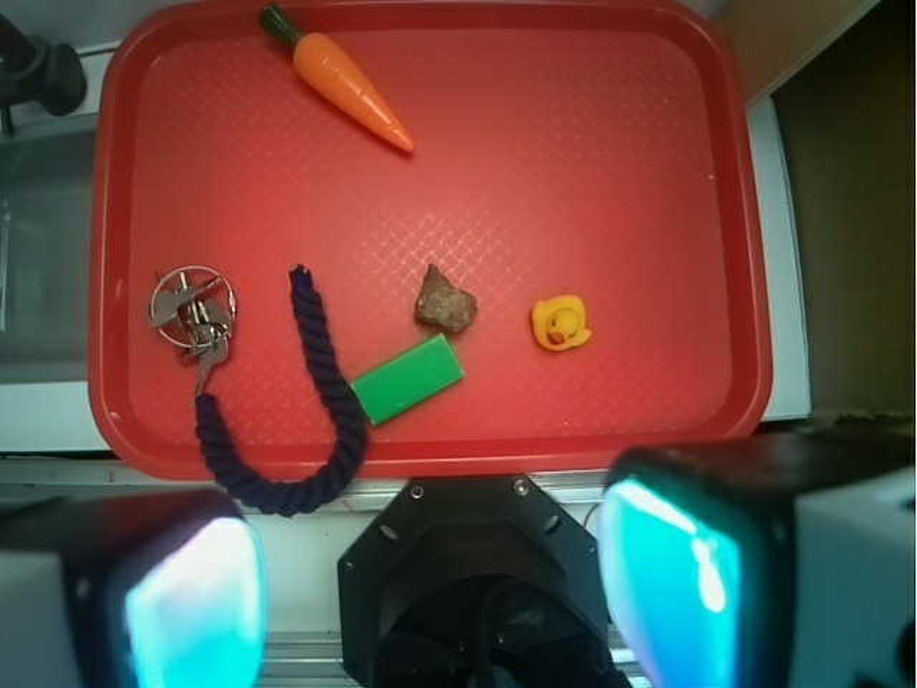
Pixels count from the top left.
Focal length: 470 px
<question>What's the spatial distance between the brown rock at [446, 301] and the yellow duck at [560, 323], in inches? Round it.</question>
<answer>3 inches</answer>
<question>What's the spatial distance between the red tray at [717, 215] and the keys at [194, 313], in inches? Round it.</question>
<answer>13 inches</answer>
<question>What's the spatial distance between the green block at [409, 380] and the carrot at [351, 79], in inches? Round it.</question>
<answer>7 inches</answer>
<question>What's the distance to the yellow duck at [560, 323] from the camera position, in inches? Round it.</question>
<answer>11 inches</answer>
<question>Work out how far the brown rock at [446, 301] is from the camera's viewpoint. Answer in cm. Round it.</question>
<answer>28 centimetres</answer>
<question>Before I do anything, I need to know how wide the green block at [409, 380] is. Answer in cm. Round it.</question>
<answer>3 centimetres</answer>
